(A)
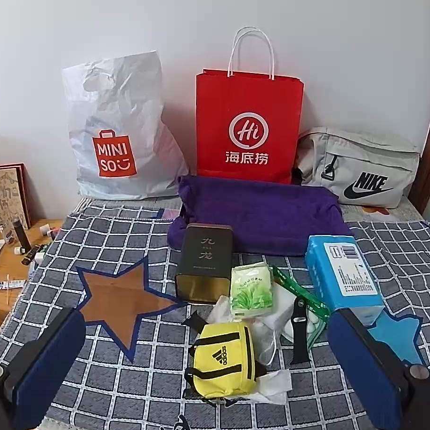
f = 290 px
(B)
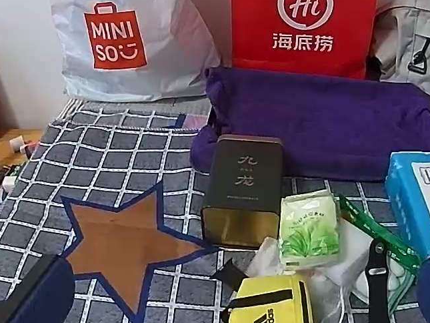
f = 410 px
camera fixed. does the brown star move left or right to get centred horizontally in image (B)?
Right.
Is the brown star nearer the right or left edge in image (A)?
Left.
